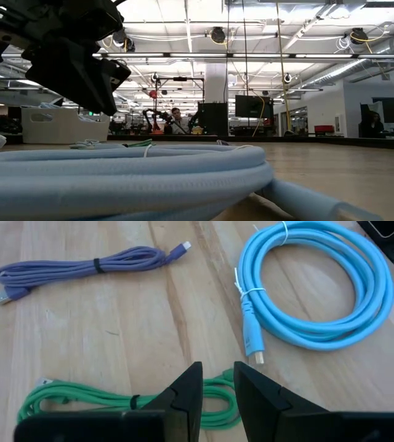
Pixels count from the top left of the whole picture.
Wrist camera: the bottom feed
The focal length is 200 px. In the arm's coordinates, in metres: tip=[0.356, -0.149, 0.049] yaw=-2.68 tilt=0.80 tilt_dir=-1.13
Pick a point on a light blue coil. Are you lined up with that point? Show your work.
Light blue coil: pixel (320, 282)
Going straight down, the gripper lands at: (211, 385)
Error right in the picture: about 0.112 m
Error up in the picture: about 0.101 m
Picture right, in the arm's axes = (cos(yaw), sin(yaw)) = (cos(-2.68), sin(-2.68)) = (-0.895, -0.445)
Picture up, in the arm's axes = (-sin(yaw), cos(yaw)) = (0.445, -0.895)
Move = error right * picture right + error up * picture up = 0.112 * (-0.895, -0.445) + 0.101 * (0.445, -0.895) = (-0.055, -0.140) m
New position = tip + move = (0.356, -0.149) + (-0.055, -0.140) = (0.301, -0.289) m
Length of the move = sqrt((-0.055)^2 + (-0.140)^2) = 0.150 m
Lined up (within 0.02 m)? 0.150 >= 0.02, so no
